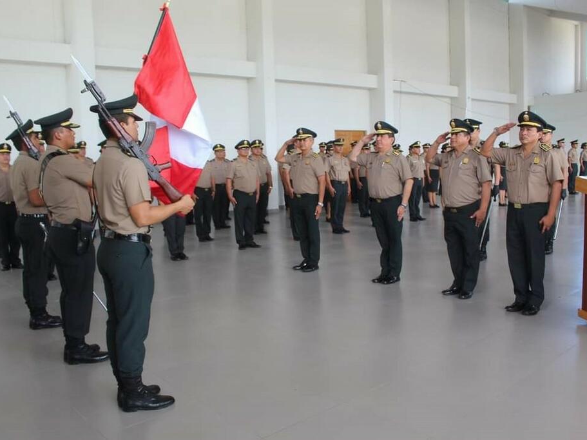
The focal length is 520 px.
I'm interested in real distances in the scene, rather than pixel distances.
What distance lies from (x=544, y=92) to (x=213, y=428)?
22516mm

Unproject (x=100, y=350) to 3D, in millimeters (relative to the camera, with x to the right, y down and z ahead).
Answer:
(-1342, 907, 3617)

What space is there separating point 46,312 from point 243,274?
7.15ft

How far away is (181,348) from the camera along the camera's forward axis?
3586 millimetres

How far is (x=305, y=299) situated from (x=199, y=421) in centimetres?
227

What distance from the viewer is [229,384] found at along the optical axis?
116 inches

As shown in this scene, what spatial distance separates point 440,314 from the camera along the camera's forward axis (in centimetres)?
415

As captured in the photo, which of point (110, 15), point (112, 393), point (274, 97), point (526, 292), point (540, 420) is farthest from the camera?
point (274, 97)

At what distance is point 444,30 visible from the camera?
683 inches

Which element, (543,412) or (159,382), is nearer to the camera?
(543,412)

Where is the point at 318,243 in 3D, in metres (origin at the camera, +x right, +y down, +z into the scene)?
(0.29, 0.27, 6.01)

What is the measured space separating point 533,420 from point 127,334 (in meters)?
2.01

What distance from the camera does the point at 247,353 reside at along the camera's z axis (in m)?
3.43

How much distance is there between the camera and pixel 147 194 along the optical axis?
2503 millimetres

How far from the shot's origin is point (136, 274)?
256 cm

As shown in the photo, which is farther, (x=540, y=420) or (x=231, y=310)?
(x=231, y=310)

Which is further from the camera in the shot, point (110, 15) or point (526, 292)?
point (110, 15)

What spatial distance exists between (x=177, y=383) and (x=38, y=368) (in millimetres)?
1027

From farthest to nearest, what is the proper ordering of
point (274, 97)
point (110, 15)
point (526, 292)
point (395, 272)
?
point (274, 97) → point (110, 15) → point (395, 272) → point (526, 292)

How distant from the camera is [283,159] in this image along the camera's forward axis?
8087 millimetres

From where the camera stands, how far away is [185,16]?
37.4 feet

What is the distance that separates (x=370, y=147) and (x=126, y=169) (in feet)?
31.4

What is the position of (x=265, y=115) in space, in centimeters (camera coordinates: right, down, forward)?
(-67, -246, 1222)
